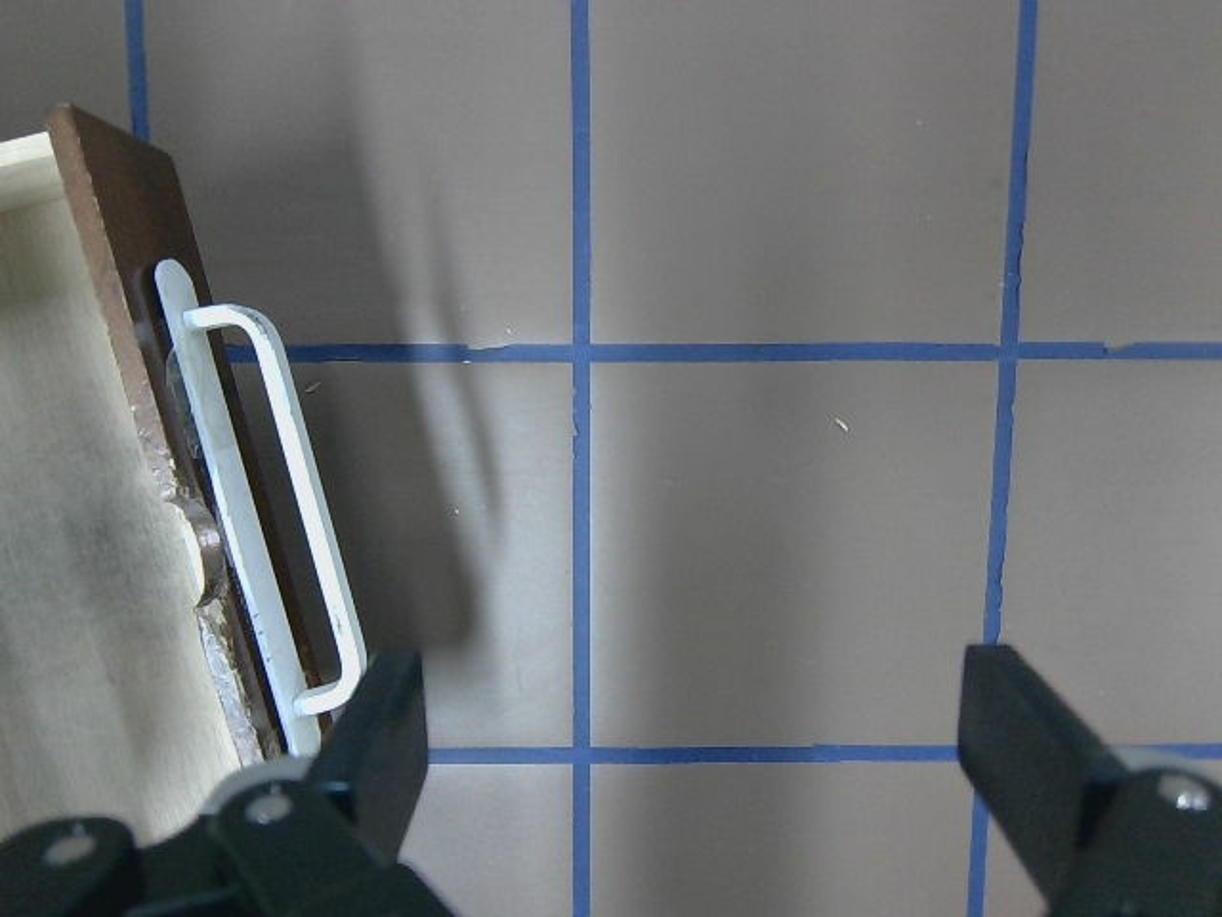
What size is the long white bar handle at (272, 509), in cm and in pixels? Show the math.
Real span ≈ 16.6 cm
Edges: (216, 306), (327, 709)
Apparent span = √((327 - 216)² + (709 - 306)²) = 418 px
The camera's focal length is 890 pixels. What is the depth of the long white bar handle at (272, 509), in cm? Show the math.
Depth = focal length × real span / apparent span = 890 × 16.6 / 418 = 35.3 cm
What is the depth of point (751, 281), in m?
0.488
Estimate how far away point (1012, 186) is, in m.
0.482
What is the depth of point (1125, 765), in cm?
10.9
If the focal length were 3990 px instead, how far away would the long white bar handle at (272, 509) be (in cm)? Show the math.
Depth = focal length × real span / apparent span = 3990 × 16.6 / 418 = 158.5 cm
